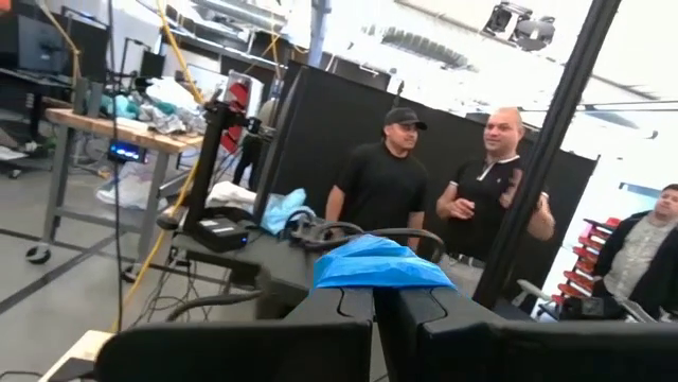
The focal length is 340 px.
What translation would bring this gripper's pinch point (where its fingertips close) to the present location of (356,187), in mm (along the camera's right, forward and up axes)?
(73, 1837, 62)

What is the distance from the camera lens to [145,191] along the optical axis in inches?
106.63

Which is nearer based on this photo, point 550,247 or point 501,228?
point 501,228

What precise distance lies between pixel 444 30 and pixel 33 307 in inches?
190.99

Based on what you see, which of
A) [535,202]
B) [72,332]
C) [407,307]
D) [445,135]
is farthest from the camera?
[445,135]

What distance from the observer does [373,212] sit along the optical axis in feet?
6.30

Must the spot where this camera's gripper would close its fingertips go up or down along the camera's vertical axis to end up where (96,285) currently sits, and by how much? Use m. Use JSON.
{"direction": "down", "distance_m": 0.609}

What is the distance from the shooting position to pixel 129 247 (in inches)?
113.52

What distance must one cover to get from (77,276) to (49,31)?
265.0cm

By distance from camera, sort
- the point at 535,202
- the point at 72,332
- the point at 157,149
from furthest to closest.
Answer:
the point at 157,149, the point at 72,332, the point at 535,202

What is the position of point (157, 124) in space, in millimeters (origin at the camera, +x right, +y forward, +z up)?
(-1372, 2538, 521)

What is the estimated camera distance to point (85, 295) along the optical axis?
7.269 feet

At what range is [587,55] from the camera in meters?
0.57

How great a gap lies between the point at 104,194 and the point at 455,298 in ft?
10.80

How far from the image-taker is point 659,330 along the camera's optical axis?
0.116 feet

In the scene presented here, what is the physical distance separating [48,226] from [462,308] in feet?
10.20

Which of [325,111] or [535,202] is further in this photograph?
[325,111]

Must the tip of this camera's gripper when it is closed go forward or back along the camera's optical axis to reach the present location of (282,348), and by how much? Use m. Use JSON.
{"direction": "back", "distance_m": 0.075}

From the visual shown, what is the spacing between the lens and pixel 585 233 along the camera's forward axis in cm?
354.3

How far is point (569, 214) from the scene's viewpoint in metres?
2.90

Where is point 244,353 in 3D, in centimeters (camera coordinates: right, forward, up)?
(-1.0, 3.5, -1.6)

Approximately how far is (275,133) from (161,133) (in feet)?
5.90

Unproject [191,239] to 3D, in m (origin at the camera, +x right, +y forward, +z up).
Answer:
(-0.448, 1.018, -0.132)

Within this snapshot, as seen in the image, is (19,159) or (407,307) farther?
(19,159)

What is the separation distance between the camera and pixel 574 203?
2.88 m

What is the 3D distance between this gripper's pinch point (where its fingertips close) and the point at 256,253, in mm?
1008

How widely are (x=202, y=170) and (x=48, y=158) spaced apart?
4238mm
